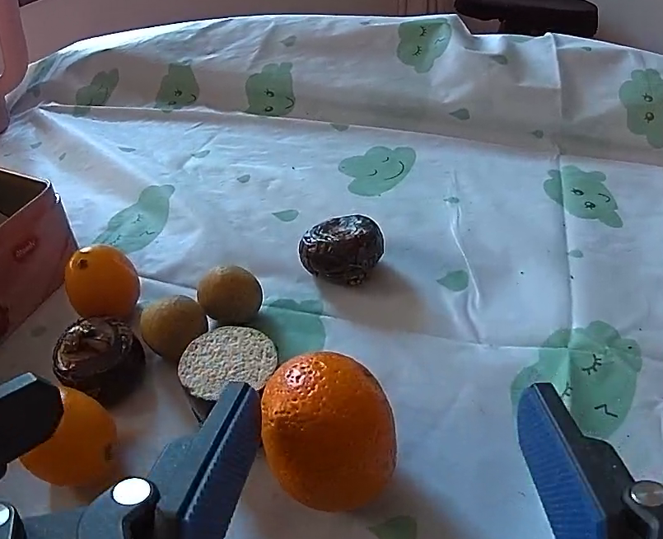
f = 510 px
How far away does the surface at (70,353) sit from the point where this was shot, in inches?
6.9
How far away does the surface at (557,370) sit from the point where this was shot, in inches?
6.8
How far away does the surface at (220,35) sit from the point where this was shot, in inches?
16.0
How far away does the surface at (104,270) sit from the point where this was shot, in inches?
7.8
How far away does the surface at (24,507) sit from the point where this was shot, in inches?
5.7
